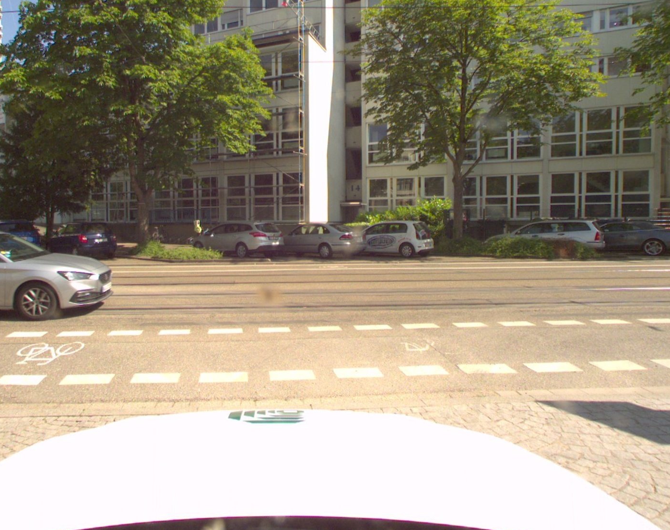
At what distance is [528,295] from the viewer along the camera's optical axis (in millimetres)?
9766

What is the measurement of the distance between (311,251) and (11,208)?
1489cm

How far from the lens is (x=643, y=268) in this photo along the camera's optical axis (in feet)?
49.0

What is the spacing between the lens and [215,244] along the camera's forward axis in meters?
18.7

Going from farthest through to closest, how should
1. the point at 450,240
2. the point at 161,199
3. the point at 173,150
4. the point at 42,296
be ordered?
the point at 161,199, the point at 450,240, the point at 173,150, the point at 42,296

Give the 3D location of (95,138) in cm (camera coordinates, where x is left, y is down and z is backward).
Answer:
(1173, -605, -2079)

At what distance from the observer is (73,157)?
1902 centimetres

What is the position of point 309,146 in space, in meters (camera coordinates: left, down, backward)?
(1.61, -6.61, -25.91)

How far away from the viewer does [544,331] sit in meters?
6.91

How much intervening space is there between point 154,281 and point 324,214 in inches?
732

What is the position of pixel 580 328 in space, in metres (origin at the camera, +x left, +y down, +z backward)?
(-3.25, 0.83, -7.10)

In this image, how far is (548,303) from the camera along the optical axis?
9.04m

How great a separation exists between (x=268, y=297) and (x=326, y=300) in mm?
1115

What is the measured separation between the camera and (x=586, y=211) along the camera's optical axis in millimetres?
30820

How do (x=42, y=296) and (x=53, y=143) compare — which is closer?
(x=42, y=296)

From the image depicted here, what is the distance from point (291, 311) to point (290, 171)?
19606 mm

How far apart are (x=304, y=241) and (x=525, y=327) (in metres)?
12.8

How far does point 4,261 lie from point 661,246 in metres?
22.7

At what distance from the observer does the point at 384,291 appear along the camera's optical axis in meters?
10.1

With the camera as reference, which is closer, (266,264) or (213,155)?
(266,264)

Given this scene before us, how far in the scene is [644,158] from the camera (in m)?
29.7

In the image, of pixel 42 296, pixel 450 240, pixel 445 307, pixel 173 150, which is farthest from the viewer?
pixel 450 240

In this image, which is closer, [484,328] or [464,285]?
[484,328]
